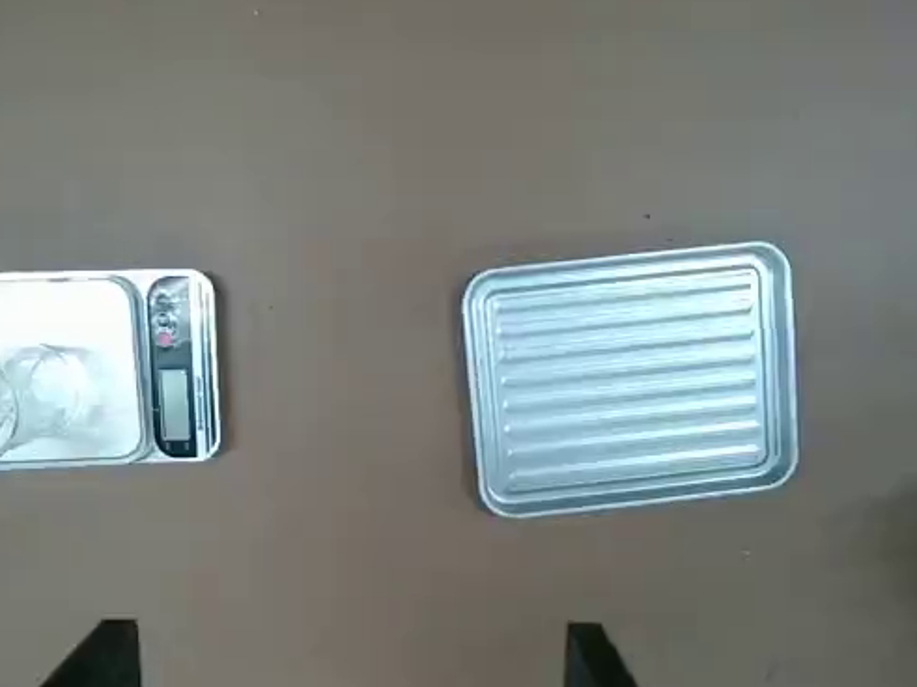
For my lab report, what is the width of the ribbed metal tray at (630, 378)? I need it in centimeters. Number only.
25.8
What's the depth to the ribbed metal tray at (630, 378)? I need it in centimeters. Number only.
57.8
